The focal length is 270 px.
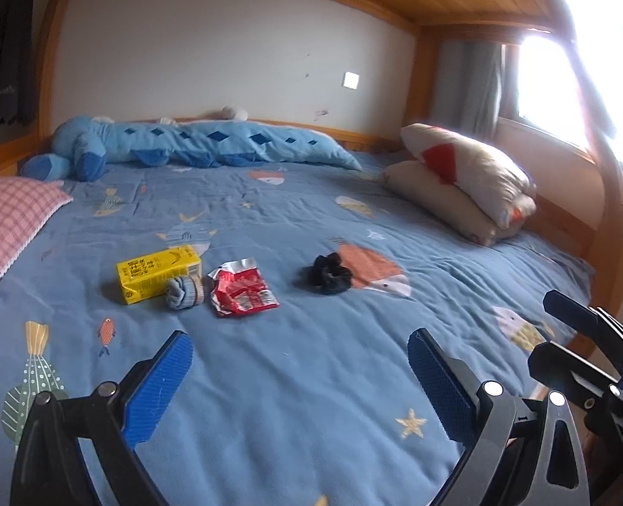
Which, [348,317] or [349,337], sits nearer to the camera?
[349,337]

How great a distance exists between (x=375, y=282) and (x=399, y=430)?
0.885ft

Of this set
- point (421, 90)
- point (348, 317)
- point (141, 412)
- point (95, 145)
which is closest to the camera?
point (141, 412)

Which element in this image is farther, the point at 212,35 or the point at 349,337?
the point at 212,35

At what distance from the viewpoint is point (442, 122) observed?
1297 millimetres

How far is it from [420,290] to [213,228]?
1.401 feet

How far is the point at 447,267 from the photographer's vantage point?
0.539 metres

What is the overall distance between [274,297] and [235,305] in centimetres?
6.7

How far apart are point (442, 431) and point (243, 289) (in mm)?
315

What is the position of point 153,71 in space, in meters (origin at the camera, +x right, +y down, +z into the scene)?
(-0.678, -0.803, 0.822)

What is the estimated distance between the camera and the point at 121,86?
2.561 ft

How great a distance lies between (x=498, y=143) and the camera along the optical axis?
1040 mm

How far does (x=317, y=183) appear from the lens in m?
0.969

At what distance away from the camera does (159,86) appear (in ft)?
2.869

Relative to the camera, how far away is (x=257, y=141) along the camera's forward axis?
1023mm

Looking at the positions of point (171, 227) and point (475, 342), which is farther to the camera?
point (171, 227)

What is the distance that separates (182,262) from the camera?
34.1cm

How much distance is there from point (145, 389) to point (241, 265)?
34.9 cm

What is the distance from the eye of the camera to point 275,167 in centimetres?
105.0

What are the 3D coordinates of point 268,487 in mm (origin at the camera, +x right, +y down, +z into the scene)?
(-33, 190, 155)

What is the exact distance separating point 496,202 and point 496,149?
0.877 feet

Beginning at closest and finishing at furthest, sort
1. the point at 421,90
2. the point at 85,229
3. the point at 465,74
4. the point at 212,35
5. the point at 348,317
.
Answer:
the point at 348,317
the point at 85,229
the point at 212,35
the point at 465,74
the point at 421,90

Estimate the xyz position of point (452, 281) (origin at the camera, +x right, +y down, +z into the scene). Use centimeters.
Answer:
(28.5, 5.7, 48.9)
